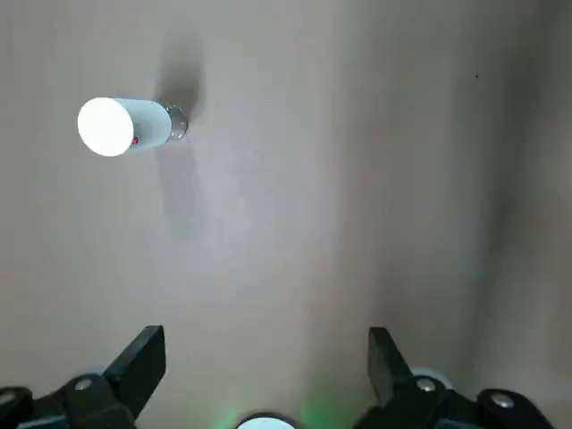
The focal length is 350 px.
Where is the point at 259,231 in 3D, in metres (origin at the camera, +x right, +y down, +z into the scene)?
(-0.046, 0.019, 0.574)

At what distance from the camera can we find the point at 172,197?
0.562 m

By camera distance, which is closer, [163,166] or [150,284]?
[163,166]

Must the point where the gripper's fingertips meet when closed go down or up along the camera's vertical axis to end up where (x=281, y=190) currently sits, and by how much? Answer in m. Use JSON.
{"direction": "up", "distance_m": 0.096}

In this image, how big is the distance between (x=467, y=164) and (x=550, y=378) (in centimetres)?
45.1

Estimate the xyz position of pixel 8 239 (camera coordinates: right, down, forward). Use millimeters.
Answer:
(-481, 35, 592)

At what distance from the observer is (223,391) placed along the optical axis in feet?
2.212

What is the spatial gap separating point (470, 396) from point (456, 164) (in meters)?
0.452

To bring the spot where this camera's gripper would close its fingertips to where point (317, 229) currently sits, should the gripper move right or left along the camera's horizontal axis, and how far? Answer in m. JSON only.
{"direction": "right", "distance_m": 0.058}

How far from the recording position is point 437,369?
0.644m

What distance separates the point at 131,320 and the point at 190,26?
50.4 cm

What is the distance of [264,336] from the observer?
2.079 ft

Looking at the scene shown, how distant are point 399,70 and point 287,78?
0.531ft

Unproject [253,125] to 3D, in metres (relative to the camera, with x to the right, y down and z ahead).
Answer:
(-0.052, -0.142, 0.524)

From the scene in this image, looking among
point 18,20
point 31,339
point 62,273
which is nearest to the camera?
point 18,20

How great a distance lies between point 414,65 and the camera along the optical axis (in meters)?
0.492

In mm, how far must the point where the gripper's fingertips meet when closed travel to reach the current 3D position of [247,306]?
476

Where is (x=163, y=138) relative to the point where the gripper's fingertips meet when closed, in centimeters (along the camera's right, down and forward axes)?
(-15.1, -15.4, 28.7)

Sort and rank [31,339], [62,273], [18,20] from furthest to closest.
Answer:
[31,339] → [62,273] → [18,20]

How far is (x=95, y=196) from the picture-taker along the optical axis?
0.565m

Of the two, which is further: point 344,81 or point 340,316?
point 340,316

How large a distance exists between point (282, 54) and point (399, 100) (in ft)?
0.594

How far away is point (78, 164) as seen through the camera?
21.65 inches

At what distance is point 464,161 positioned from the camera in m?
0.529

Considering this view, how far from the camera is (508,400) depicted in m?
0.088

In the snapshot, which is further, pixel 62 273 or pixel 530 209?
pixel 62 273

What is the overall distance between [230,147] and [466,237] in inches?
16.02
